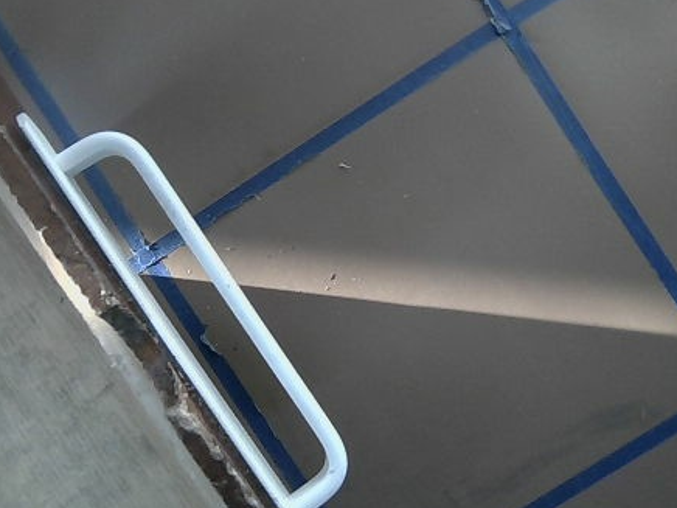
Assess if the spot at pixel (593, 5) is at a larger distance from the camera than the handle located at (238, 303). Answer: yes
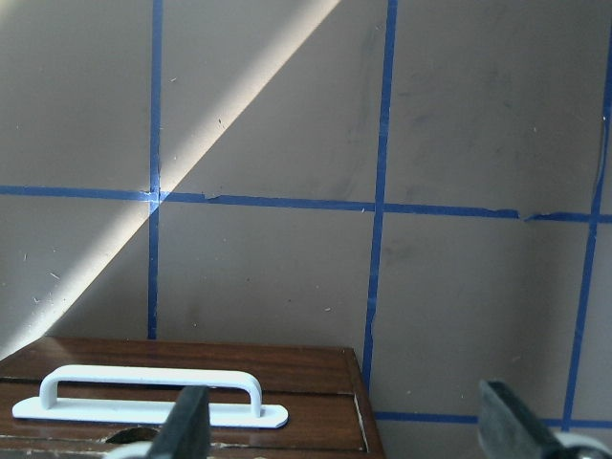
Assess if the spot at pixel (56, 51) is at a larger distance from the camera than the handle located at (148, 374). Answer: yes
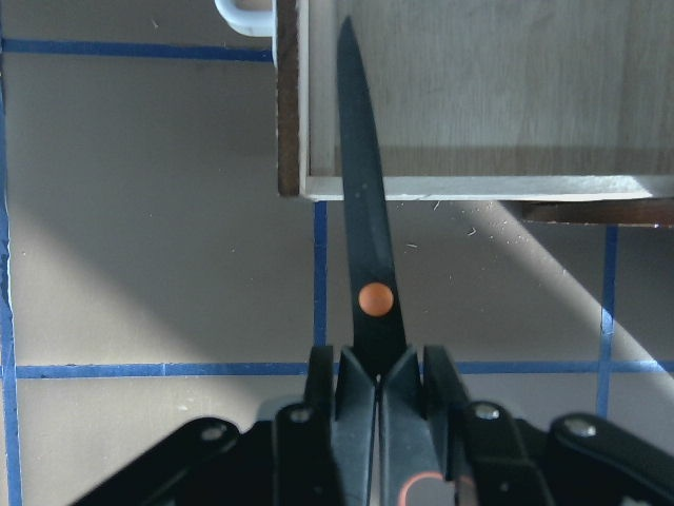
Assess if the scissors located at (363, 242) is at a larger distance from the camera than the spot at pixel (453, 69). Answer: no
